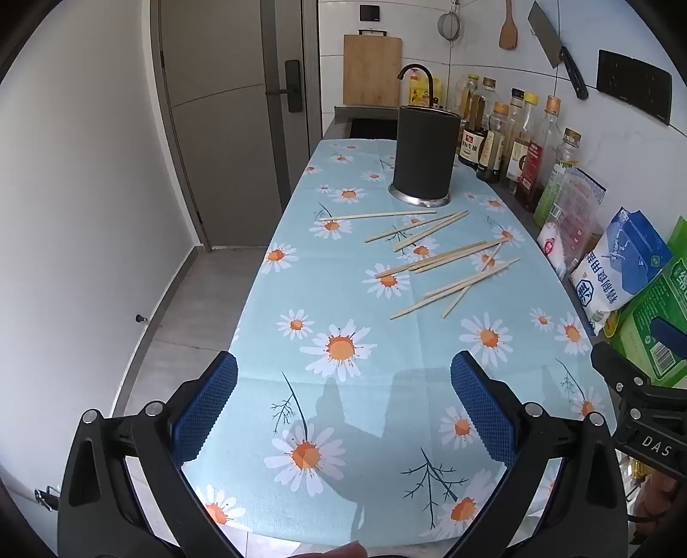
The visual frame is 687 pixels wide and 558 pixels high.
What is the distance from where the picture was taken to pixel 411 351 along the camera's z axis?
23.8 cm

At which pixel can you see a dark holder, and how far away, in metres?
[424,152], 0.374 metres

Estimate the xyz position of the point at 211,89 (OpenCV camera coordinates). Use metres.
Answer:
(-0.675, -0.966, 0.968)

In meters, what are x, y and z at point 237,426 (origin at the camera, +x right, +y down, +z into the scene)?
(-0.089, 0.124, 0.185)

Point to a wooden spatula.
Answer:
(507, 28)

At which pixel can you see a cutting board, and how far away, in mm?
[371,71], 901 mm

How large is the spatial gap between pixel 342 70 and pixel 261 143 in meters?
0.56

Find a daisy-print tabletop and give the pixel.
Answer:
(343, 300)

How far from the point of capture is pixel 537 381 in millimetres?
200

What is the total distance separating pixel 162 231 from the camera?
1.32 m

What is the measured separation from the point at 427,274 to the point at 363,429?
0.643 feet

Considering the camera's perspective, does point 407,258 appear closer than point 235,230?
Yes

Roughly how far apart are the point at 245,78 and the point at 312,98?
363mm

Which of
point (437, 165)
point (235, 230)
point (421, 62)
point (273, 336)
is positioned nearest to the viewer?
point (273, 336)

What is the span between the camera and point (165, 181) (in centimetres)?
127.4

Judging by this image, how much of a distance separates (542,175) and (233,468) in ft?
2.11

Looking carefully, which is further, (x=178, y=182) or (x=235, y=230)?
(x=235, y=230)

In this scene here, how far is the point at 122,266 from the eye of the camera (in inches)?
39.57

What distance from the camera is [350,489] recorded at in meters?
0.15

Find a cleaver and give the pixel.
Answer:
(556, 47)

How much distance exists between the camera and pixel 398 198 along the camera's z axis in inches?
17.58

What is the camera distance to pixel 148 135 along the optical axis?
102.1cm
